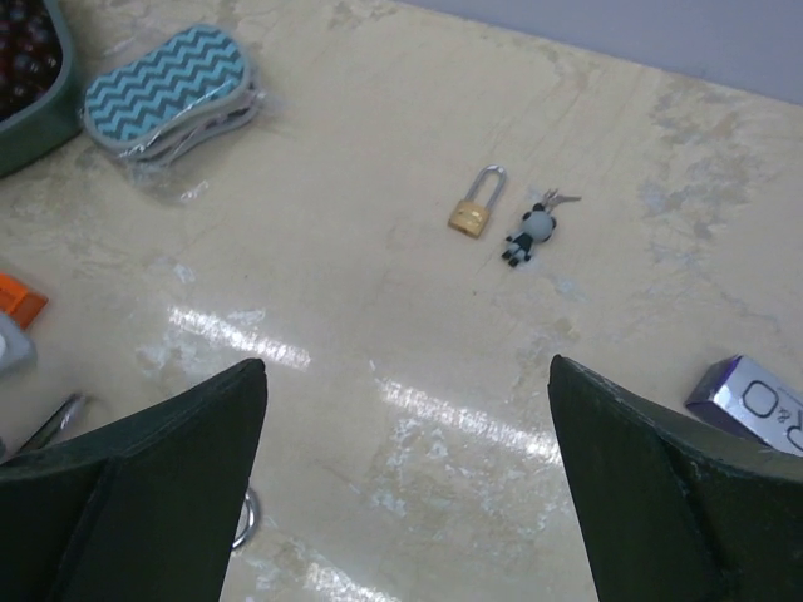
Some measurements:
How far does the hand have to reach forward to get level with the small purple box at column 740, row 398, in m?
0.099m
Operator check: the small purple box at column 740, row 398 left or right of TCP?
Right
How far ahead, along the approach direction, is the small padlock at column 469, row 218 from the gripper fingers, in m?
0.261m
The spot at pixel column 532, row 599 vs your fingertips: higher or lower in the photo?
Lower
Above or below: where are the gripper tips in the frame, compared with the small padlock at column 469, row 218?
Below
